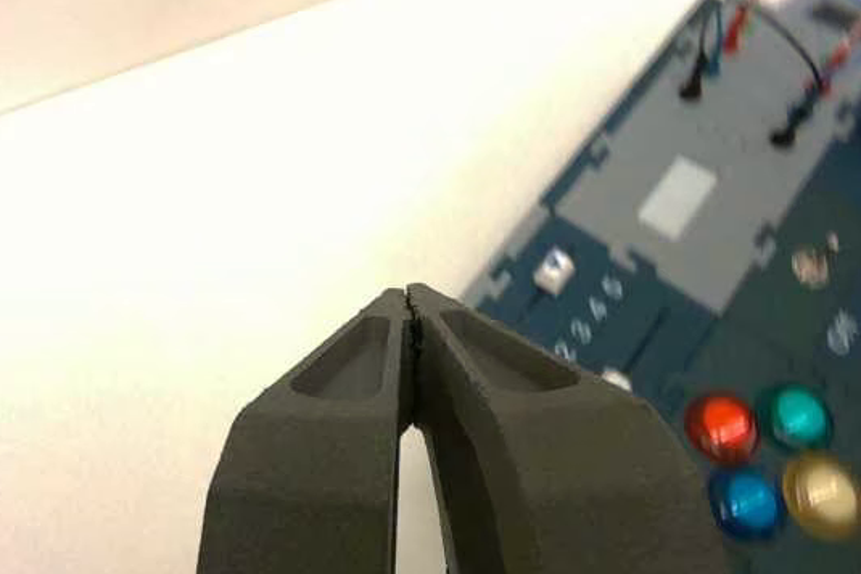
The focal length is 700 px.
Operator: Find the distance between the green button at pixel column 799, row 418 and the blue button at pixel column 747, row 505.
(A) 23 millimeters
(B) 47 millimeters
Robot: B
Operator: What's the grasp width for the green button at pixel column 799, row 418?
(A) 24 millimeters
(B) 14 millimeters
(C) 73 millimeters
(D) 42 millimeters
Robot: A
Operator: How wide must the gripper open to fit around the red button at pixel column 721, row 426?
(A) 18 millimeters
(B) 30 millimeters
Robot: B
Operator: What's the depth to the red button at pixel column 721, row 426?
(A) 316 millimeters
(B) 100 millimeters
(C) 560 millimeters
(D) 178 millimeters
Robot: A
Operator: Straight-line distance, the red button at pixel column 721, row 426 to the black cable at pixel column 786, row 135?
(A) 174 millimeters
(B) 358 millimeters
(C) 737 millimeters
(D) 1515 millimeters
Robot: A
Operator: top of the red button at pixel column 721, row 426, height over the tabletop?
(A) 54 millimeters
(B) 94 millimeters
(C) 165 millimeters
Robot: B
